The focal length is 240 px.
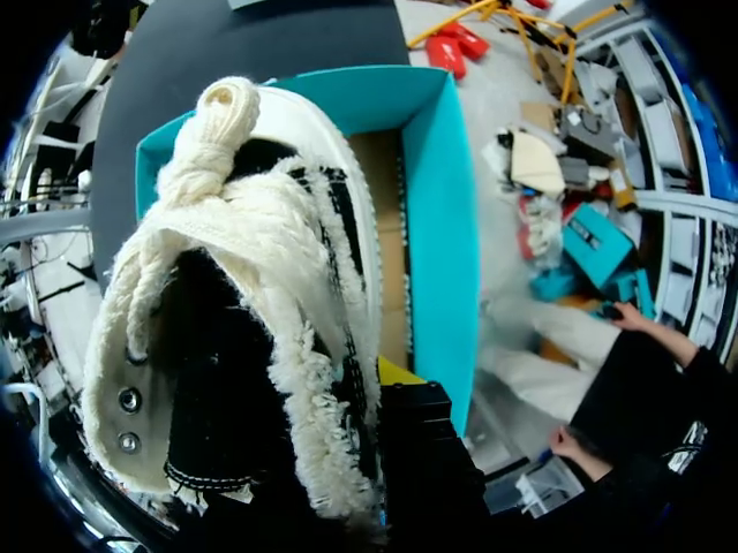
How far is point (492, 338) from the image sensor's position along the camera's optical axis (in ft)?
3.432

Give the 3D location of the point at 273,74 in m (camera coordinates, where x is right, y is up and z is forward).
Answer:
(-0.140, 0.291, 0.247)

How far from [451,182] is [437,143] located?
4.2 centimetres

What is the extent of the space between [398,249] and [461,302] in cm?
13.7

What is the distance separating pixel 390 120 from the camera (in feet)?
0.798

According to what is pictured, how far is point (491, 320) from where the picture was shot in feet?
3.485

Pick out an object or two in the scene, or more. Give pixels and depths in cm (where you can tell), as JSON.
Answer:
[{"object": "shoe", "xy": [232, 287]}, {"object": "open shoebox", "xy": [444, 230], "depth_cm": 21.4}]

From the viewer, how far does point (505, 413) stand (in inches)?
37.32

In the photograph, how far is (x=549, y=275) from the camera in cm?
105.6

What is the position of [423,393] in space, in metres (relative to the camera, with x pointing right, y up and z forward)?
(0.019, -0.042, 0.078)

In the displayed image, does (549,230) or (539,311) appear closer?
(539,311)

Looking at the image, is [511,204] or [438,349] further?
[511,204]

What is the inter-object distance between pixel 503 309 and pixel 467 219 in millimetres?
1045

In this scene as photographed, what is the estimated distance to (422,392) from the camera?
0.258 feet

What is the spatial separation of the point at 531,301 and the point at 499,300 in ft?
0.551

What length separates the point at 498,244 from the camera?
42.00 inches

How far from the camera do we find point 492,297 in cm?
112.1

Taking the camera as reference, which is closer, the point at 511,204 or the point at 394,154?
the point at 394,154
